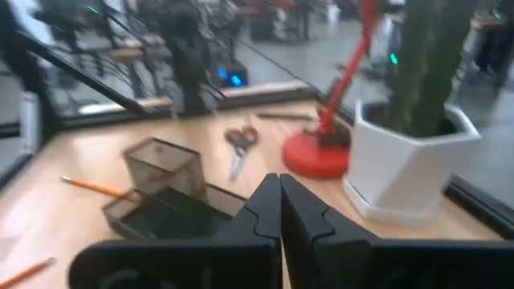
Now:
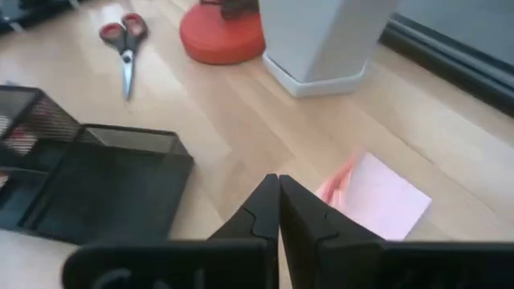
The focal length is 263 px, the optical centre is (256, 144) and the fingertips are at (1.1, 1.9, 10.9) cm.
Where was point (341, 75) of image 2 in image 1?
[407, 209]
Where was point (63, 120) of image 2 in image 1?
[199, 177]
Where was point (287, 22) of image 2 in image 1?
[370, 159]
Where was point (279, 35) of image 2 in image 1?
[362, 167]
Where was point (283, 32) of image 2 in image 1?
[366, 165]
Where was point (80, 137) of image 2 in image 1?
[199, 195]
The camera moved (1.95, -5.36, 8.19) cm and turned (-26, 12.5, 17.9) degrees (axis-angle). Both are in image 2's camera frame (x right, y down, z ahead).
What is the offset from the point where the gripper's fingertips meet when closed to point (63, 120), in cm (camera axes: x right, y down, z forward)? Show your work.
Match in image 1: (199, 177)
Lens distortion: small
Without the rotation = (199, 177) rotated by (26, -12.5, -17.9) degrees = (127, 82)
Parallax in x = 127 − 63 = 64 px
Pixels from centre = 127 − 256 = -129 px
Depth = (focal length × move right − pixels from centre × move ahead) ÷ parallax = (263 × 1.95 − (-129) × 8.19) ÷ 64 = (512.85 − (-1056.51)) ÷ 64 = 1569.36 ÷ 64 = 24.5 cm
Right of the camera = (x − centre x) × depth ÷ focal length = (63 − 256) × 24.5 ÷ 263 = -18.0 cm
Down from the camera = (y − centre y) × depth ÷ focal length = (120 − 144) × 24.5 ÷ 263 = -2.2 cm
Offset = (right, down, depth) − fingertips = (-18.0, -2.2, 24.5) − (1.1, 1.9, 10.9) = (-19.1, -4.1, 13.6) cm
If I closed now, would that point be between the fingertips? no
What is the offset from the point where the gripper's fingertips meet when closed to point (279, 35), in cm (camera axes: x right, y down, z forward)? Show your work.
Match in image 1: (362, 167)
Lens distortion: small
Without the rotation = (362, 167) rotated by (26, -12.5, -17.9) degrees = (289, 20)
Parallax in y = 20 − 35 = -15 px
Pixels from centre = 20 − 144 = -124 px
Depth = (focal length × move down − pixels from centre × move ahead) ÷ parallax = (263 × (-5.36) − (-124) × 8.19) ÷ (-15) = (-1409.68 − (-1015.56)) ÷ (-15) = -394.12 ÷ (-15) = 26.3 cm
Right of the camera = (x − centre x) × depth ÷ focal length = (279 − 256) × 26.3 ÷ 263 = 2.3 cm
Down from the camera = (y − centre y) × depth ÷ focal length = (35 − 144) × 26.3 ÷ 263 = -10.9 cm
Offset = (right, down, depth) − fingertips = (2.3, -10.9, 26.3) − (1.1, 1.9, 10.9) = (1.2, -12.8, 15.4) cm
If I closed now, would that point be between the fingertips? no
